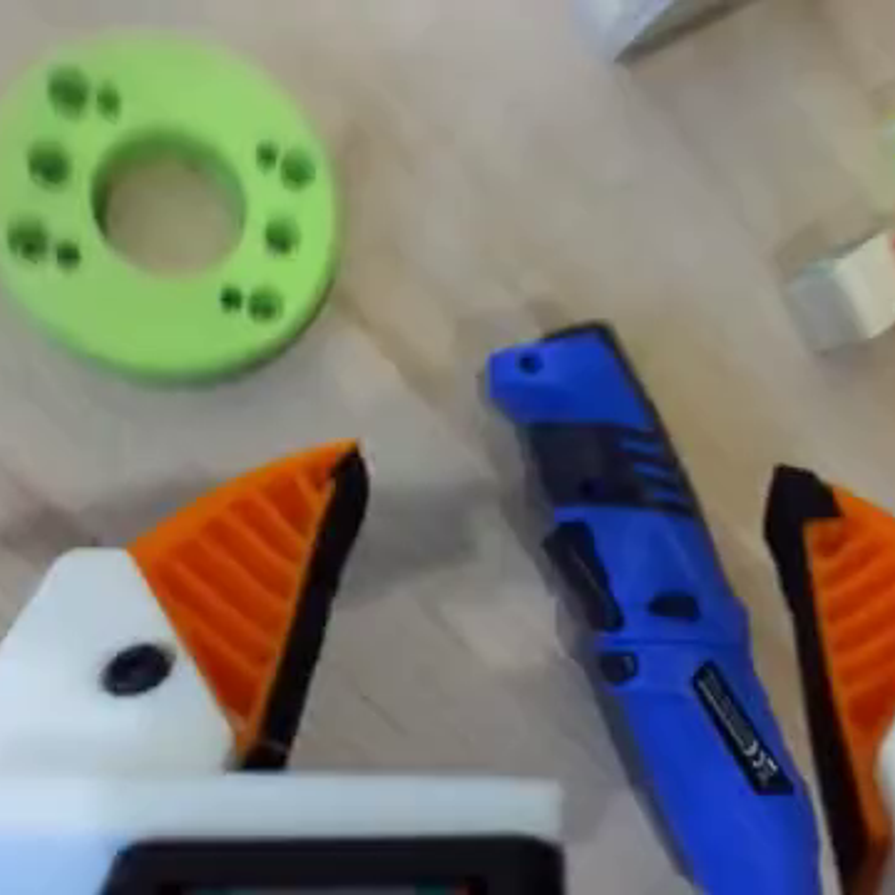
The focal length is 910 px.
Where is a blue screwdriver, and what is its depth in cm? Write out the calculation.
Position in the image: (640, 610)
Edges: (590, 647), (734, 595)
Size in pixels = √((734 - 590)² + (647 - 595)²) = 153 px
Physical size ≈ 4.3 cm
Distance from the camera = focal length × physical size / size in pixels = 910 × 4.3 / 153 = 25.6 cm
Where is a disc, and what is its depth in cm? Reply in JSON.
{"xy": [157, 205], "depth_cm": 25.0}
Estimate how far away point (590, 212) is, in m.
0.306
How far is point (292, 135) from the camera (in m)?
0.248
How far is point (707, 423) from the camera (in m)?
0.321
